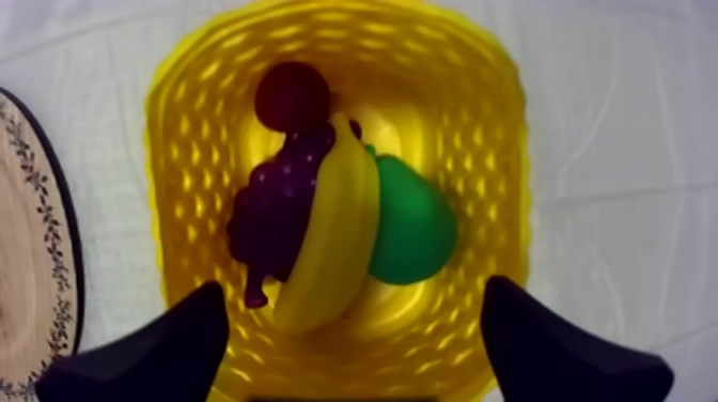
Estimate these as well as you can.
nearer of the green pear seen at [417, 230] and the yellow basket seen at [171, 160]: yellow basket
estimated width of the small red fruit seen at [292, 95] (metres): 0.046
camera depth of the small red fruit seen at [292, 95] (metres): 0.231
